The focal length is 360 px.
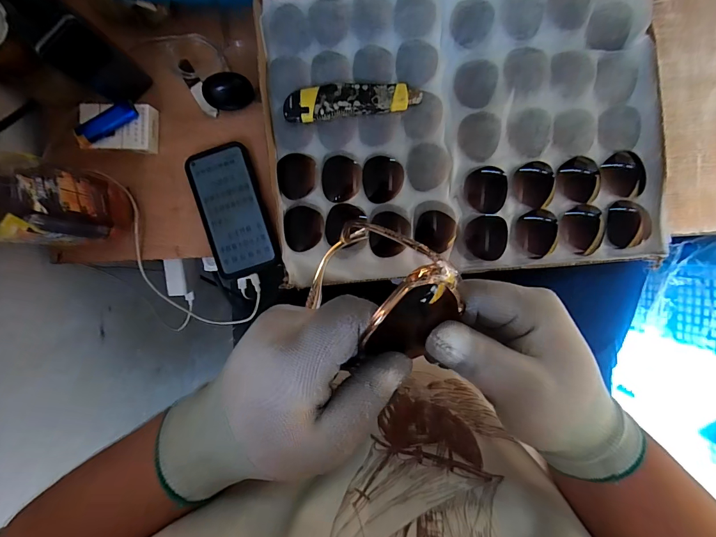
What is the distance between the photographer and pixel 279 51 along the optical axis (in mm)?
432

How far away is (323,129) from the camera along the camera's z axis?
436 millimetres

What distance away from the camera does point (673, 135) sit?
446 millimetres

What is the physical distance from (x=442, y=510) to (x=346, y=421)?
0.10 meters

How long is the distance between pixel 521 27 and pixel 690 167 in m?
0.27

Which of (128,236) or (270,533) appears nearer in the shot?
(270,533)

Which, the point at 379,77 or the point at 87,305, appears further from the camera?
the point at 87,305

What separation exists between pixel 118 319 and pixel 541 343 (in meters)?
0.68

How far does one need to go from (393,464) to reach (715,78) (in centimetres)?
58.7

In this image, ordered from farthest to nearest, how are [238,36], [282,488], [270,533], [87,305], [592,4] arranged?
[87,305] → [238,36] → [592,4] → [282,488] → [270,533]

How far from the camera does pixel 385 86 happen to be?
16.44 inches

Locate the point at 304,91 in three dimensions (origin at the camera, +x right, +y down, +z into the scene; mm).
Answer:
(-62, -206, 418)

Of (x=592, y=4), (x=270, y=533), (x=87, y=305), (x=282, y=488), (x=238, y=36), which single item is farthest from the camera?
(x=87, y=305)

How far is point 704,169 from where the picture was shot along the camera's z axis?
444 millimetres

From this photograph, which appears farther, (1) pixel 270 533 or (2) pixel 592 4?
(2) pixel 592 4

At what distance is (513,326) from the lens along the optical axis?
7.89 inches

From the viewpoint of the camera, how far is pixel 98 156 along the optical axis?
18.68 inches

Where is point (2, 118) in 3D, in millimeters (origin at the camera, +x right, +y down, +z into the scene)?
(-427, -180, 432)

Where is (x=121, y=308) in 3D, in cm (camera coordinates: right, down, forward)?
(-41.9, 7.1, 63.5)

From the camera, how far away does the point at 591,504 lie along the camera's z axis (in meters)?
0.23

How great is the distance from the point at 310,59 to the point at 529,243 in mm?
356

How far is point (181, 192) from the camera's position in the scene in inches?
18.67

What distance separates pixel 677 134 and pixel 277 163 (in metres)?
0.50
